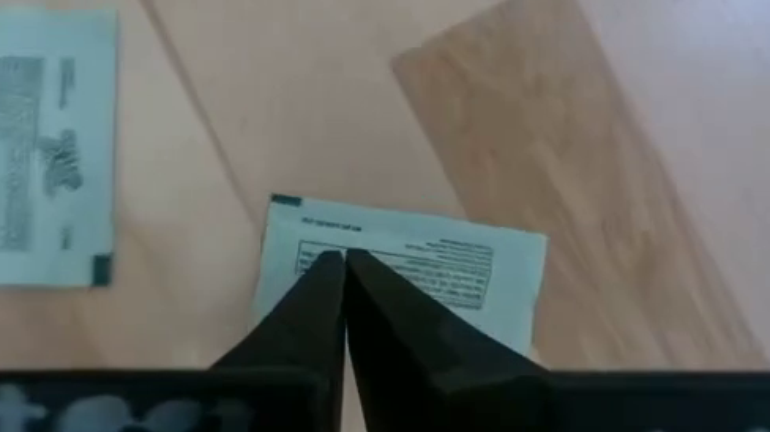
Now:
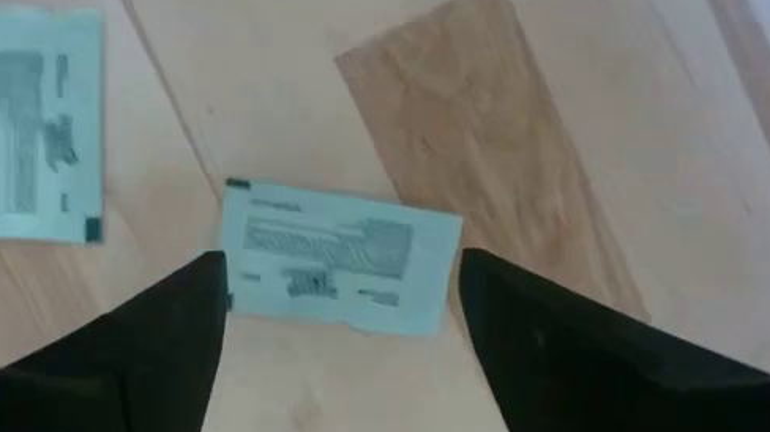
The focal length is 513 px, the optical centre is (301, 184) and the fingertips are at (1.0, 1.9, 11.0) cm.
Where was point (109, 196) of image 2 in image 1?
[122, 227]
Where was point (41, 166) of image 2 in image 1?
[37, 193]
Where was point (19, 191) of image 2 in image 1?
[8, 225]
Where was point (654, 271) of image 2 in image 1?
[759, 294]
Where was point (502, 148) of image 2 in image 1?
[581, 162]
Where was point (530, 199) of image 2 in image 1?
[616, 217]
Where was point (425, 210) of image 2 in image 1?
[504, 229]
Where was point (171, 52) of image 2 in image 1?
[198, 57]
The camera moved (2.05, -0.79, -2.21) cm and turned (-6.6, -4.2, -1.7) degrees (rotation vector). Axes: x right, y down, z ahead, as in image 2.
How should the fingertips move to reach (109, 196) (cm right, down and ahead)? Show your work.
In image 1: (122, 227)
Lens distortion: small
Without the rotation = (122, 227) rotated by (6.6, 4.2, 1.7) degrees = (163, 163)
Shift in x = 163 - 109 = 54 px
Pixels from centre = 163 - 301 = -138 px
Depth = (focal length * move right - pixels from centre * move ahead) / shift = (513 * 2.05 - (-138) * (-2.21)) / 54 = (1051.65 - 304.98) / 54 = 746.67 / 54 = 13.8 cm
Right of the camera = (x - centre x) * depth / focal length = (109 - 301) * 13.8 / 513 = -5.2 cm
Down from the camera = (y - centre y) * depth / focal length = (196 - 184) * 13.8 / 513 = 0.3 cm
From the fingertips = (right, down, depth) - fingertips = (-5.2, 0.3, 13.8) - (1.0, 1.9, 11.0) = (-6.2, -1.6, 2.8) cm
Between the fingers? no
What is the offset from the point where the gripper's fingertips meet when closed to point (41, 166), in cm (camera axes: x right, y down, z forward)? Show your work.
In image 1: (37, 193)
Lens distortion: small
Without the rotation = (37, 193) rotated by (6.6, 4.2, 1.7) degrees = (82, 127)
Shift in x = 82 - 41 = 41 px
Pixels from centre = 82 - 301 = -219 px
Depth = (focal length * move right - pixels from centre * move ahead) / shift = (513 * 2.05 - (-219) * (-2.21)) / 41 = (1051.65 - 483.99) / 41 = 567.66 / 41 = 13.8 cm
Right of the camera = (x - centre x) * depth / focal length = (41 - 301) * 13.8 / 513 = -7.0 cm
Down from the camera = (y - centre y) * depth / focal length = (166 - 184) * 13.8 / 513 = -0.5 cm
From the fingertips = (right, down, depth) - fingertips = (-7.0, -0.5, 13.8) - (1.0, 1.9, 11.0) = (-8.0, -2.4, 2.8) cm
Between the fingers? no
